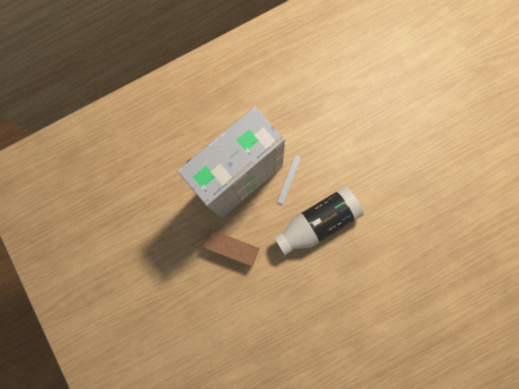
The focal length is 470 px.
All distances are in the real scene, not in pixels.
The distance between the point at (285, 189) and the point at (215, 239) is 127 millimetres.
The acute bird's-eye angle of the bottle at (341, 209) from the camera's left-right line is 31 deg.
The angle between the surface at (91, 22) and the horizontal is 90 deg.
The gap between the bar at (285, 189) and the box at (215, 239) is 73 millimetres.
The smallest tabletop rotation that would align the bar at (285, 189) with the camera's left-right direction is 69 deg.
